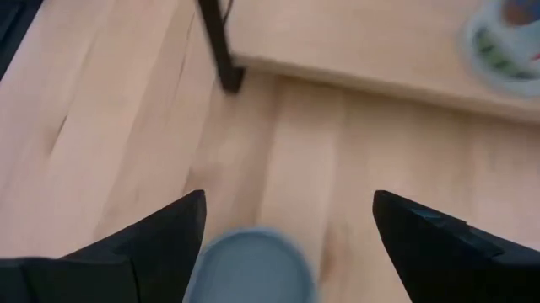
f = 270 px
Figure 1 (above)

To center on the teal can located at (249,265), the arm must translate left.
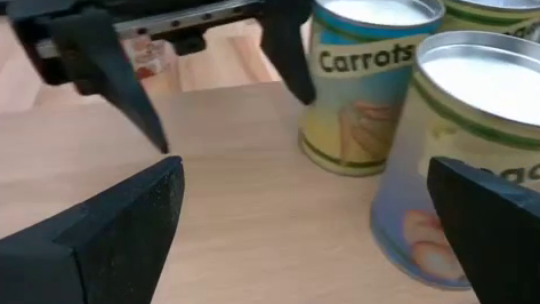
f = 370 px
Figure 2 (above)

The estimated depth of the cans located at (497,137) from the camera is 113 millimeters.
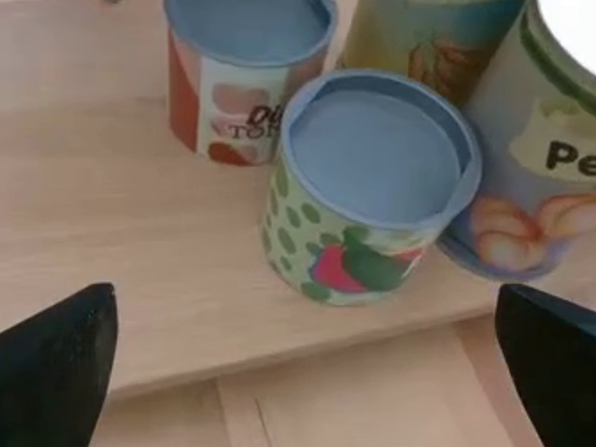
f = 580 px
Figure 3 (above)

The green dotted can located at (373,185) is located 76 millimeters from the end effector's fingertips.
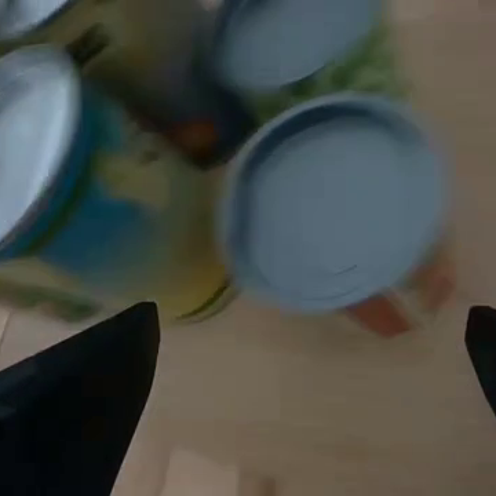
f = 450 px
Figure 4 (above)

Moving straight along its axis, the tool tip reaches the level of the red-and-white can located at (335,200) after 27 millimeters.
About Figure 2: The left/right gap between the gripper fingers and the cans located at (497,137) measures 57 millimeters to the right.
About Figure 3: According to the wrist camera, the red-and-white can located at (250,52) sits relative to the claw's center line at 35 millimeters up.
